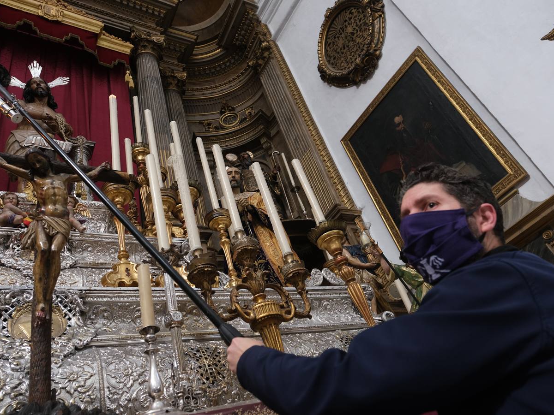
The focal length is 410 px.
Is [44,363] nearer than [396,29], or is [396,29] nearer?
[44,363]

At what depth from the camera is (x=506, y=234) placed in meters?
3.33

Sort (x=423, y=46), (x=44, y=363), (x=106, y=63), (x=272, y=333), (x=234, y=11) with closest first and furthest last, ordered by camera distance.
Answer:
(x=44, y=363) < (x=272, y=333) < (x=423, y=46) < (x=106, y=63) < (x=234, y=11)

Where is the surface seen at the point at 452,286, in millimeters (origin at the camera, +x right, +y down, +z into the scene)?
(277, 125, 647)

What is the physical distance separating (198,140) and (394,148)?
2.97 meters

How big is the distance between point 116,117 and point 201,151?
651mm

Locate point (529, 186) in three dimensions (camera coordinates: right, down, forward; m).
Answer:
(2.04, -0.17, 3.29)

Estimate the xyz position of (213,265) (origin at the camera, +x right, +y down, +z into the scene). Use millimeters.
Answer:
(-204, 185, 1324)

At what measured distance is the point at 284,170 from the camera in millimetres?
7058

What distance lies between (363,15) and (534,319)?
5439 millimetres

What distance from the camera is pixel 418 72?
173 inches

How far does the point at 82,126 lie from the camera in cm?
566

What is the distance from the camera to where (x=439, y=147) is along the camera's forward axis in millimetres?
4058

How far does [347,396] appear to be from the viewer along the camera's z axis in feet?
1.93

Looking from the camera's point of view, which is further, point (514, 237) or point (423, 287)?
point (514, 237)

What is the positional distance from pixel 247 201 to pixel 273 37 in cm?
365

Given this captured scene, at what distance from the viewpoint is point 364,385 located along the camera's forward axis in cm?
58

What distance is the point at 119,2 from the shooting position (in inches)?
284

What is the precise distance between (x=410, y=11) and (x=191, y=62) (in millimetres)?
5151

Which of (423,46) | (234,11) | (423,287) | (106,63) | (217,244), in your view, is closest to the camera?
(423,287)

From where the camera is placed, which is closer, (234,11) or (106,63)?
(106,63)

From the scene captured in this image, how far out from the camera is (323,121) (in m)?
5.87

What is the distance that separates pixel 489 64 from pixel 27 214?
3.71 m
